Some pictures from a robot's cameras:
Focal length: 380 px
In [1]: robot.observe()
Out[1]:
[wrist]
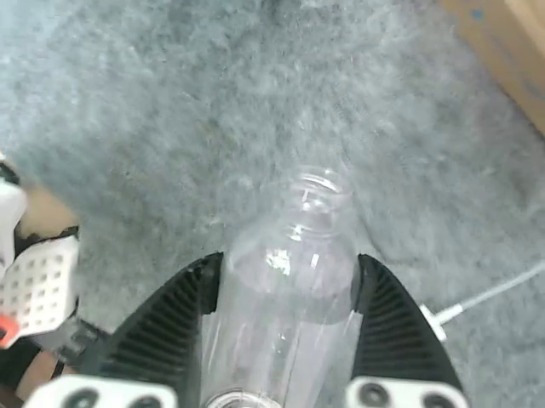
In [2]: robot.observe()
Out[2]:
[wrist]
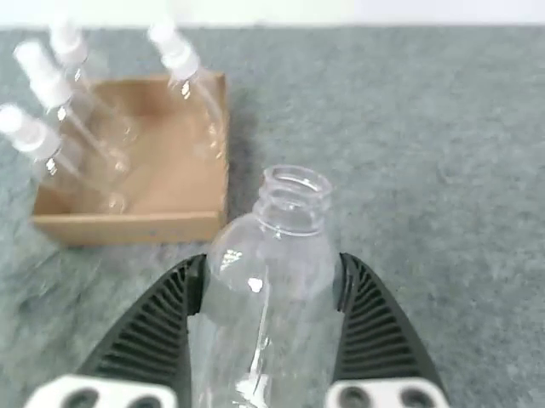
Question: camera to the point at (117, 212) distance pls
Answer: 36.7 centimeters.

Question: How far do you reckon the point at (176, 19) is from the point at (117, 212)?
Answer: 26.6 centimeters.

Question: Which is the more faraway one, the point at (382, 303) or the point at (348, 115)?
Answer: The point at (348, 115).

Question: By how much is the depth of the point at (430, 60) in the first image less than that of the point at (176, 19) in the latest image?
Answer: 28.5 centimeters.

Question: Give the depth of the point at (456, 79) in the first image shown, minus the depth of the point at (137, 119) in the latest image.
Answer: -20.5 centimeters.

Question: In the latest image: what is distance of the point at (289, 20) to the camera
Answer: 47.5 centimeters.

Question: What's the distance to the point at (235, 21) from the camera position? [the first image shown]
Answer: 18.8 centimeters.

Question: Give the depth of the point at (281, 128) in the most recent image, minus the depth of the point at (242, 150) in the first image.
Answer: 20.9 centimeters.

